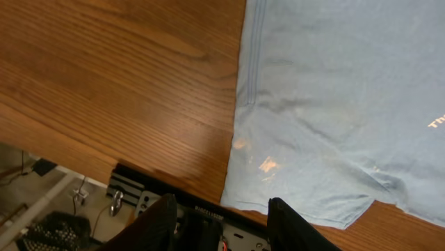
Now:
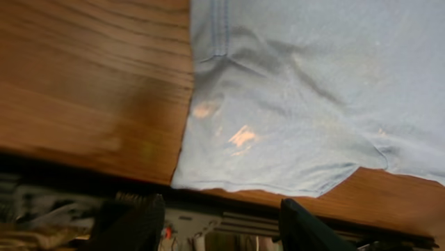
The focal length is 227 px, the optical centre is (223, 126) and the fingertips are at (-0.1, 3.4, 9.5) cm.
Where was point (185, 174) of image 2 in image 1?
[229, 194]
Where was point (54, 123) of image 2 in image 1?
[168, 153]
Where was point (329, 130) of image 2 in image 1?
[332, 163]
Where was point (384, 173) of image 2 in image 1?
[400, 213]
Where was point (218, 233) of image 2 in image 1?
out of view
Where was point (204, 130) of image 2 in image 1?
[241, 159]
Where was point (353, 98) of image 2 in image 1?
[344, 138]
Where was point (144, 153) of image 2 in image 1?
[216, 180]
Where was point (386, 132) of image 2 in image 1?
[380, 169]
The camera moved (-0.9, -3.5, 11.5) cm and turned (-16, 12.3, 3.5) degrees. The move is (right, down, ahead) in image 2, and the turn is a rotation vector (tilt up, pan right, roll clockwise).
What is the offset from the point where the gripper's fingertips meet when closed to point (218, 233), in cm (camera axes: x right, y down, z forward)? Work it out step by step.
Same point in image 1: out of view, so can't triangulate
Depth by eye ≈ 30.9 cm
Right of the camera ≈ -0.6 cm
Down from the camera ≈ 14.8 cm
From the fingertips = (right, down, depth) - fingertips = (-0.6, 14.8, 30.9) - (-0.1, 3.4, 9.5) = (-0.5, 11.4, 21.4) cm
Between the fingers? no
